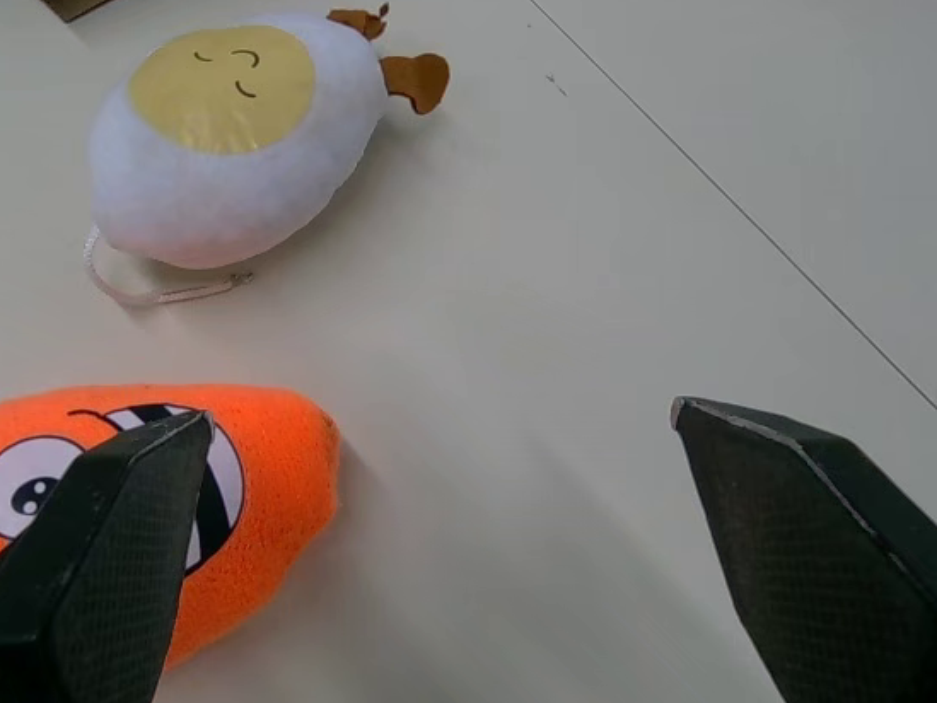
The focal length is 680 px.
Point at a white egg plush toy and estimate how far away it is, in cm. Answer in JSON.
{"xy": [229, 139], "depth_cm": 18.8}
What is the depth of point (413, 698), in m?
0.170
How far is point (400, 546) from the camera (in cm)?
18.7
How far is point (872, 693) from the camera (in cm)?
6.3
